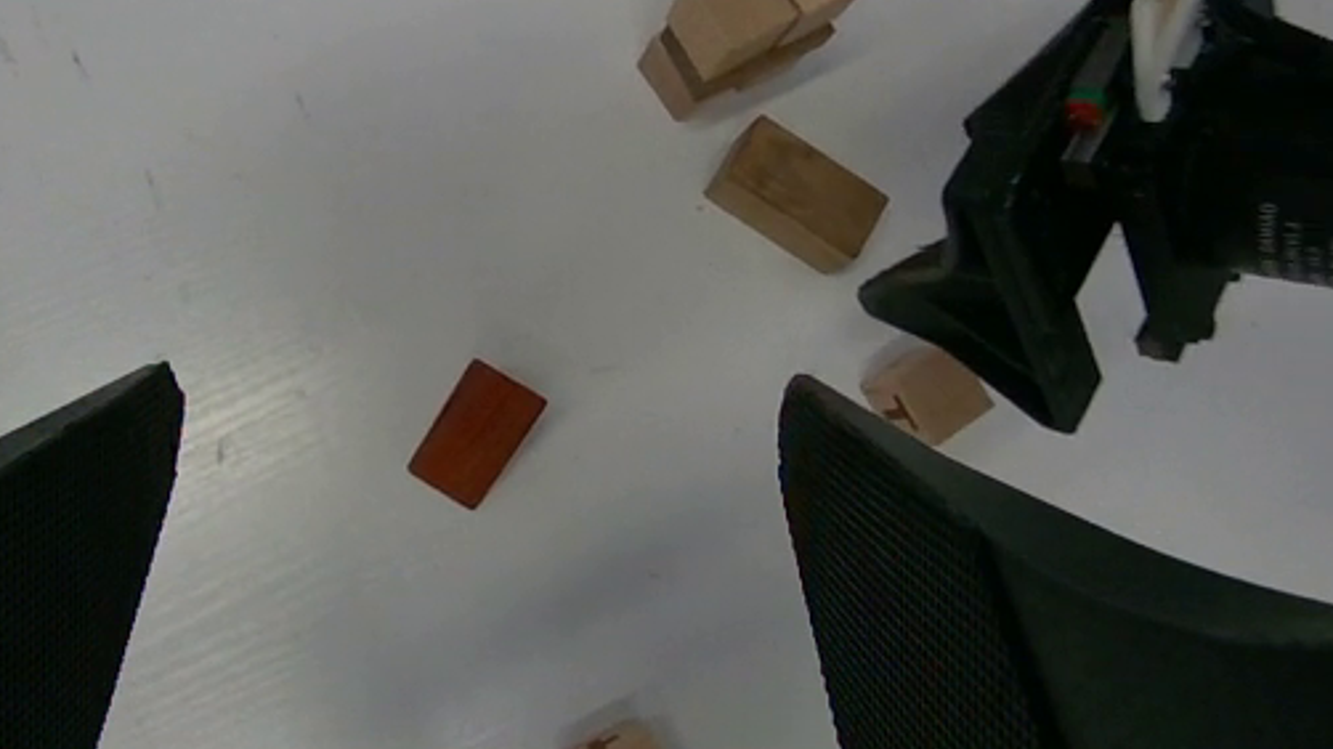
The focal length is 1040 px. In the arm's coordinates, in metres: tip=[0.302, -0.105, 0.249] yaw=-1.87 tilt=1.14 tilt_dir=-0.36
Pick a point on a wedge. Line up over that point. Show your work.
Wedge: pixel (476, 431)
Going straight down, the gripper lands at: (425, 479)
Gap right in the picture ≈ 0.017 m
Gap up in the picture ≈ 0.016 m
Picture right, in the arm's axes = (cos(yaw), sin(yaw)) = (cos(-1.87), sin(-1.87)) = (-0.295, -0.956)
Picture up, in the arm's axes = (-sin(yaw), cos(yaw)) = (0.956, -0.295)
Move = gap right × picture right + gap up × picture up = 0.017 × (-0.295, -0.956) + 0.016 × (0.956, -0.295) = (0.010, -0.021) m
New position = tip + move = (0.302, -0.105) + (0.010, -0.021) = (0.312, -0.126) m
Distance to move = √(0.010² + (-0.021)²) = 0.023 m
Lined up already (within 0.02 m)? 0.023 ≥ 0.02, so no
